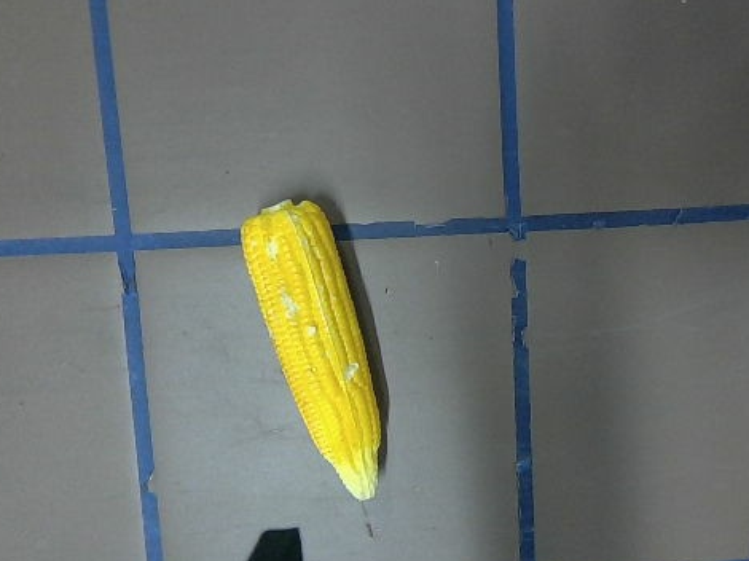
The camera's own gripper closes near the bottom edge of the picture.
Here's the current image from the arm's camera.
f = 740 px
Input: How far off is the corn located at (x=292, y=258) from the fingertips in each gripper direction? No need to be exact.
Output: left: 4 in; up: 2 in; forward: 10 in
